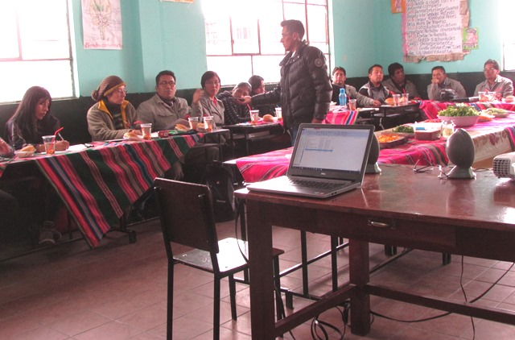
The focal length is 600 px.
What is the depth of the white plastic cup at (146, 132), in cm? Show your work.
Opposite edges: (146, 123), (146, 139)
Actual span ≈ 12.6 cm
Span in the image = 139 − 123 = 16 px
Depth = focal length × actual span ÷ span in the image = 600 × 12.6 ÷ 16 = 472.5 cm
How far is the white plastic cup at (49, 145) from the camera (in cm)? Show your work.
Opposite edges: (49, 135), (49, 154)
Actual span ≈ 12.8 cm
Span in the image = 154 − 135 = 19 px
Depth = focal length × actual span ÷ span in the image = 600 × 12.8 ÷ 19 = 404.2 cm
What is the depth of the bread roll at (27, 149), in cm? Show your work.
Opposite edges: (20, 149), (35, 150)
Actual span ≈ 9.9 cm
Span in the image = √((35 − 20)² + (150 − 149)²) = 15 px
Depth = focal length × actual span ÷ span in the image = 600 × 9.9 ÷ 15 = 396.0 cm
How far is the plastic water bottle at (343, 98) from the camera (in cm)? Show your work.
Opposite edges: (342, 87), (342, 106)
Actual span ≈ 22.1 cm
Span in the image = 106 − 87 = 19 px
Depth = focal length × actual span ÷ span in the image = 600 × 22.1 ÷ 19 = 697.9 cm
